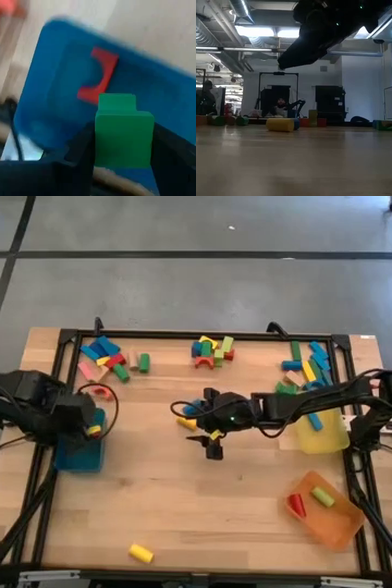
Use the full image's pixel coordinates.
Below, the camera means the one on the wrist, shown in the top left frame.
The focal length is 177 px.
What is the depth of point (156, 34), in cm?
21.9
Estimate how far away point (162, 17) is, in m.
0.214
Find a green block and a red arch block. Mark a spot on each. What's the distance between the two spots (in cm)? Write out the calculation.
Green block: pixel (123, 132), depth ≈ 8.9 cm
Red arch block: pixel (106, 74), depth ≈ 18.8 cm
Gap in the image plane ≈ 4.4 cm
Depth gap = 18.8 - 8.9 = 9.9 cm
Straight-line distance = √(gap in the image plane² + depth gap²) = √(4.4² + 9.9²) = 10.8 cm
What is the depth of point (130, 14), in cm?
21.4
